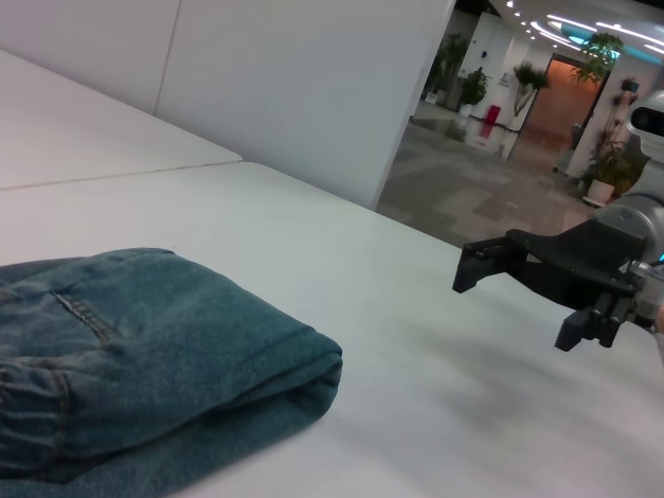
Question: Determine whether pixel (103, 198) is positioned at a distance of less than 100 centimeters from the camera. Return a boolean.
Answer: true

Question: More than 27 centimeters between the camera and pixel (586, 380)? Return a boolean.
Answer: true

Question: What depth does the camera see pixel (501, 92) at? (Unit: cm) Digits only.
Answer: 523.8

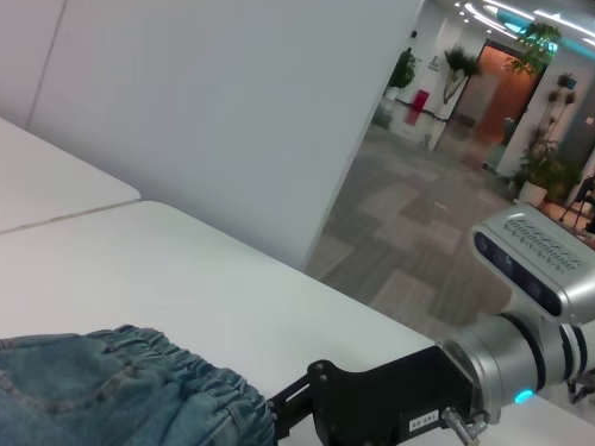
Question: Determine whether pixel (507, 165) is positioned at a distance of less than 970 centimeters from the camera. Return a boolean.
Answer: true

Question: More than 48 centimeters between the camera and pixel (81, 2)? Return a boolean.
Answer: true

Question: What depth does the camera see pixel (436, 96) at? (Unit: cm) Digits only.
Answer: 503.3

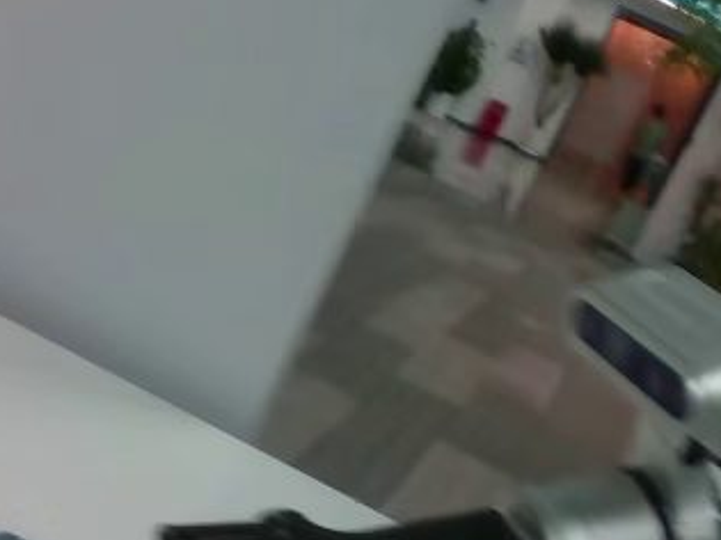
Question: Determine whether pixel (220, 143) is positioned at a distance of less than 50 centimeters from the camera. Return a boolean.
Answer: false

Question: More than 200 centimeters between the camera and pixel (17, 321)? Return a boolean.
Answer: false

Question: What depth does the camera see pixel (630, 136) at? (Unit: cm) Digits only.
Answer: 491.8

